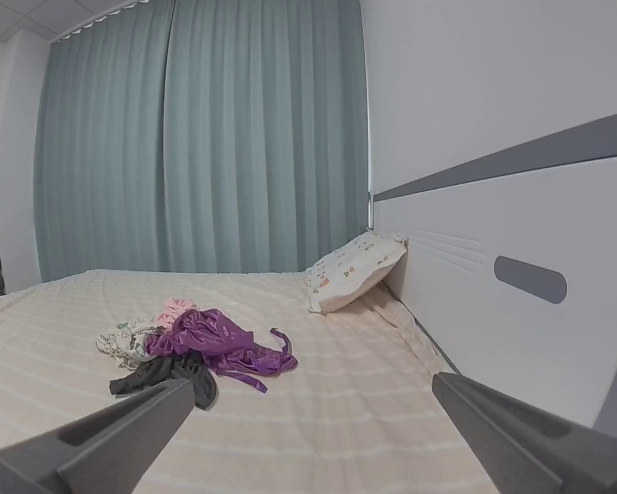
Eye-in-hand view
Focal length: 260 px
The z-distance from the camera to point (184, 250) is 1.95 m.
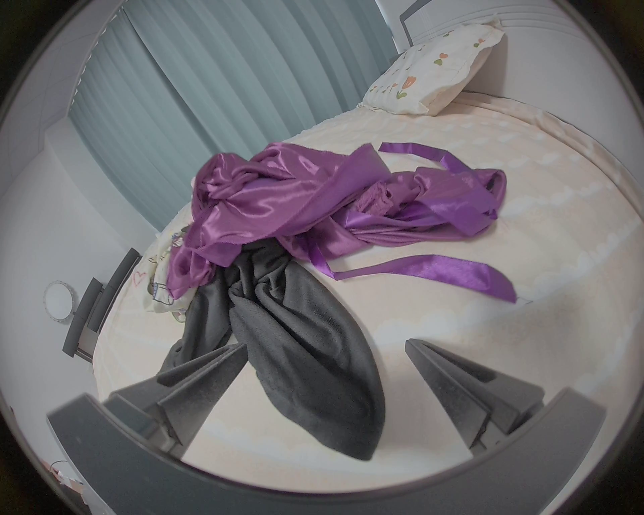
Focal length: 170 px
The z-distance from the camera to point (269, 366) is 0.10 m.
